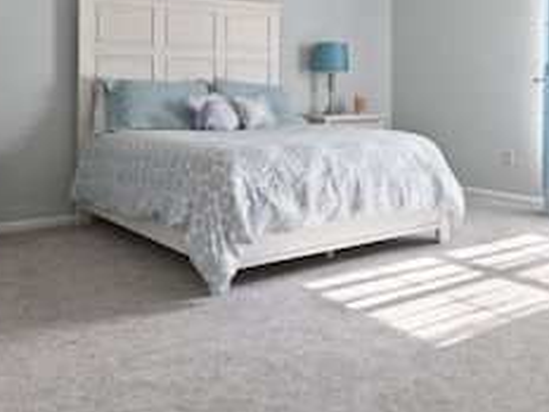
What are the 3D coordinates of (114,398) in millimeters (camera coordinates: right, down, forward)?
(-456, 567, 2405)

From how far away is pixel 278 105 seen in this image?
5201 millimetres

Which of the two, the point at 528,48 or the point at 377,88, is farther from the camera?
the point at 377,88

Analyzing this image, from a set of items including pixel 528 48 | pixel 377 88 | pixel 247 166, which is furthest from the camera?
pixel 377 88

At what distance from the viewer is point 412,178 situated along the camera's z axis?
388 cm

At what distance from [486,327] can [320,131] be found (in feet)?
6.35

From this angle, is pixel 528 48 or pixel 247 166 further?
pixel 528 48

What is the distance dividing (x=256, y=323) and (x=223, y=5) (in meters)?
3.21

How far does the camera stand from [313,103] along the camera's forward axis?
6165 millimetres

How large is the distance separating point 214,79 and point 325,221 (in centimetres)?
230

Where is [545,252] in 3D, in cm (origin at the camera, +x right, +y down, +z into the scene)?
(156, 27, 383)

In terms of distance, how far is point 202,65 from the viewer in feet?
17.9

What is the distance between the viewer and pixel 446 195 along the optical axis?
4.00m

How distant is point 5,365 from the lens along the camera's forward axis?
274cm

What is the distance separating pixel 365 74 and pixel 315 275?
3.20 meters

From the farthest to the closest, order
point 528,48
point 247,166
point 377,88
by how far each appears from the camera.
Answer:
point 377,88 > point 528,48 > point 247,166

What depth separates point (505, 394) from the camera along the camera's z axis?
86.0 inches

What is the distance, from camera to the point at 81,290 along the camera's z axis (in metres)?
3.65

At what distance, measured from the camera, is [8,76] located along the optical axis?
16.2 feet

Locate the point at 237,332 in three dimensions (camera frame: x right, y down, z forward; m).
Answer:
(-0.11, 0.47, 2.91)

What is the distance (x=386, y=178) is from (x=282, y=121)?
1508mm

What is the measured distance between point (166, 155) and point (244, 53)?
199cm
